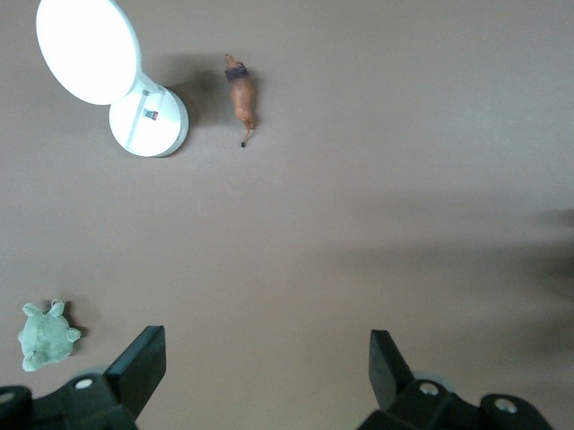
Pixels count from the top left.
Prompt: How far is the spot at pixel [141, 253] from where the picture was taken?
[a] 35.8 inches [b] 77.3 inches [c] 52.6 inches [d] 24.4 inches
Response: d

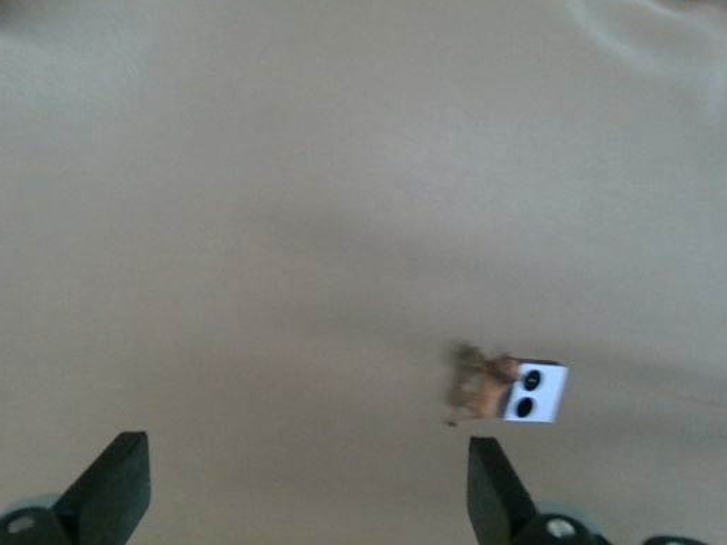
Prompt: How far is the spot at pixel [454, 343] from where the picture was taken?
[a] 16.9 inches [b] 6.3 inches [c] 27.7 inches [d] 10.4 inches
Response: c

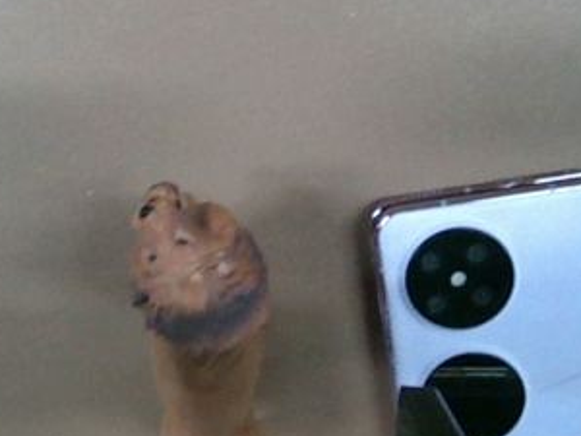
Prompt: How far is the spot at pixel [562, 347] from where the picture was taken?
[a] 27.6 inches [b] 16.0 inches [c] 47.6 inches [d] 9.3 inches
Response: d

